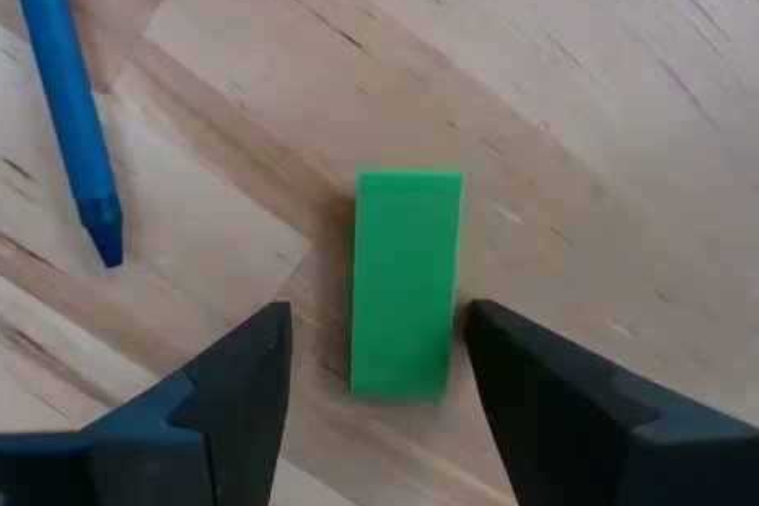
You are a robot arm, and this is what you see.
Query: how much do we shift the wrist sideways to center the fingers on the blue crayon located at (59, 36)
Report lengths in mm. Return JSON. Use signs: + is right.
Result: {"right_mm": -58}
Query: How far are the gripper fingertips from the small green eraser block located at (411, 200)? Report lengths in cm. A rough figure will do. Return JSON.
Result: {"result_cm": 3}
